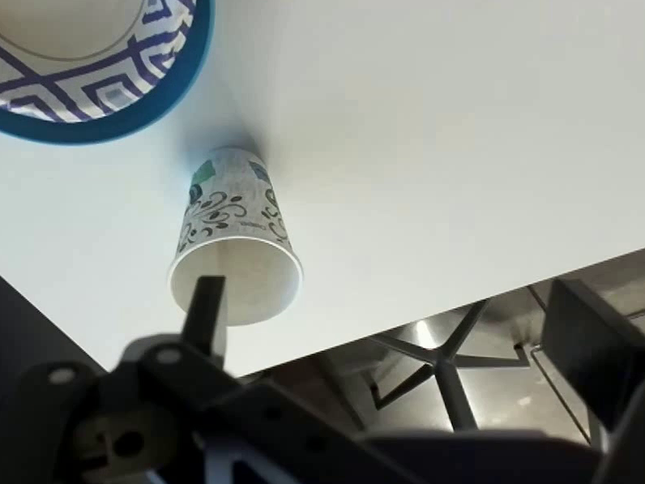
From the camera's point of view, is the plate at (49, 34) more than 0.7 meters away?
No
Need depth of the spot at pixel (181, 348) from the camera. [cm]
11.6 centimeters
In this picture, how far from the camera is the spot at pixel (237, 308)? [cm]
42.0 centimeters
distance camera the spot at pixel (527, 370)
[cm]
239.5 centimeters
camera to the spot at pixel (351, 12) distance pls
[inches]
15.3 inches
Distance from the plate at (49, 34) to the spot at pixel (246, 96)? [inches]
5.5 inches
